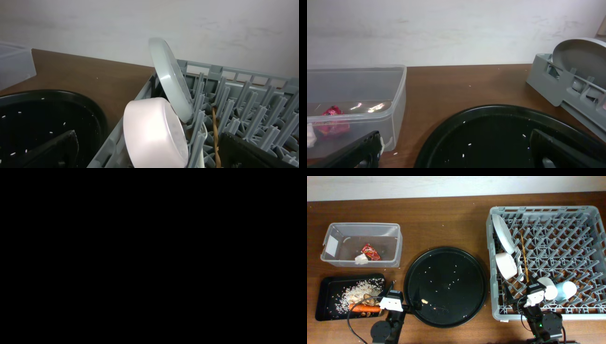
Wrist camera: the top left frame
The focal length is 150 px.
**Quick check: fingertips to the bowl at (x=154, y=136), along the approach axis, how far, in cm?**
Estimated 6.2 cm.

